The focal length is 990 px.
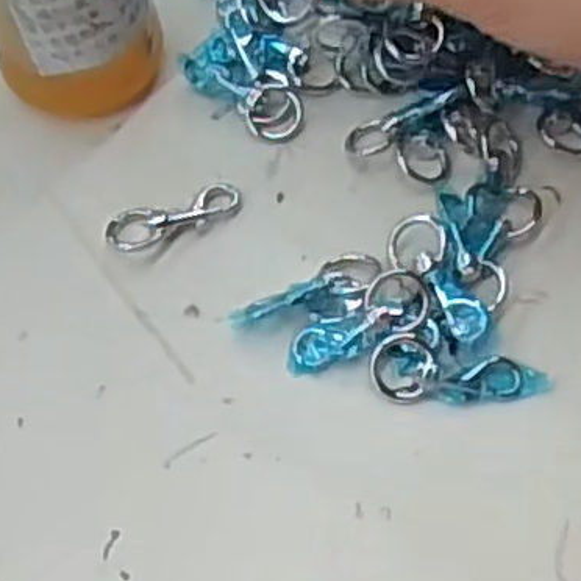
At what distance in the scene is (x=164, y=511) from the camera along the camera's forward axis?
32.4 centimetres

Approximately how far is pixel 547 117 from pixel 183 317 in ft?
0.528

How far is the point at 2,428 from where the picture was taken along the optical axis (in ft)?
1.119

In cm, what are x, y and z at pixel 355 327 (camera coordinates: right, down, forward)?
(2.3, 1.3, 34.3)

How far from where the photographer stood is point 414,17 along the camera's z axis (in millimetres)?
375

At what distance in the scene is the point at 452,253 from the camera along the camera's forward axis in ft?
1.150

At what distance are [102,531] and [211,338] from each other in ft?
0.250

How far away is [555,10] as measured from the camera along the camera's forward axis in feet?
1.030

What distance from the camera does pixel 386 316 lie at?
34.3cm

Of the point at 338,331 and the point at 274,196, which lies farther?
the point at 274,196

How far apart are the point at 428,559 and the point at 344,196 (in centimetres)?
14.0

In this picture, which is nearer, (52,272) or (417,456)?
(417,456)

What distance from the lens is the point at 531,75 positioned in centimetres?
38.4

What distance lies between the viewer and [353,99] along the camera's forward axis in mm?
398

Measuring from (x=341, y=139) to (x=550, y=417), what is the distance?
0.135 metres

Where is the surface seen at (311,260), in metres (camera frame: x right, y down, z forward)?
(0.008, -0.011, 0.367)

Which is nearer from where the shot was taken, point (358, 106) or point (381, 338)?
point (381, 338)

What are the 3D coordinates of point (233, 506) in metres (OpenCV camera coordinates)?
(-0.019, 0.071, 0.324)

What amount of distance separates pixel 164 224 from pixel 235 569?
12.8 centimetres

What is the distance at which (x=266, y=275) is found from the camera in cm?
36.4

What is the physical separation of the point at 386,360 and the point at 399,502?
49 millimetres
